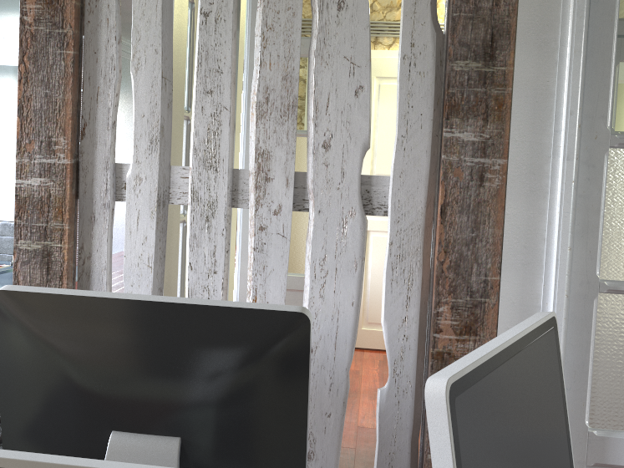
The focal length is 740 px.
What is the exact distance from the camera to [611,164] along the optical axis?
83.7 inches

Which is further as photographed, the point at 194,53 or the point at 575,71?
the point at 194,53

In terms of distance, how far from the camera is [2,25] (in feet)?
19.2

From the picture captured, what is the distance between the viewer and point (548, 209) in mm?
2085

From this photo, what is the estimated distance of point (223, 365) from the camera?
1069mm

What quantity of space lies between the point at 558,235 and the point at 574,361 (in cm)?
38

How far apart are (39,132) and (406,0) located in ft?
3.81

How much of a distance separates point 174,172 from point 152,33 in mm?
424

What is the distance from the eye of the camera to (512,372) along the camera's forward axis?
3.07ft

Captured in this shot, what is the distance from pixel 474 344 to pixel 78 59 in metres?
1.45

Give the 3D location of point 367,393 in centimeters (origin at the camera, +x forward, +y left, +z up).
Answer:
(469, -35, -99)

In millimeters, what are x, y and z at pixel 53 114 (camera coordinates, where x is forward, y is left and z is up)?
(2197, 784, 361)

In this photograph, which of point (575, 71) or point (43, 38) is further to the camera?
point (43, 38)

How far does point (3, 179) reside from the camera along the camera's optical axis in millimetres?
5607

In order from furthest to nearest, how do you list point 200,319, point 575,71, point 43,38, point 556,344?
point 43,38
point 575,71
point 556,344
point 200,319

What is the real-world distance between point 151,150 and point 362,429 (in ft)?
7.77

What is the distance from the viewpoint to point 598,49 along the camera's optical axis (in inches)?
82.0

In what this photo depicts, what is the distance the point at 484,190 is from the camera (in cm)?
210

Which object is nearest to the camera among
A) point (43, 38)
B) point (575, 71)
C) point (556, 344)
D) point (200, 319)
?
point (200, 319)

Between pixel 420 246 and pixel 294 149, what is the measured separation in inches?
18.4

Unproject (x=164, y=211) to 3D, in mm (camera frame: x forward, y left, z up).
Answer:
(2251, 452, 70)

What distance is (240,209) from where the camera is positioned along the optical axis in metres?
4.48
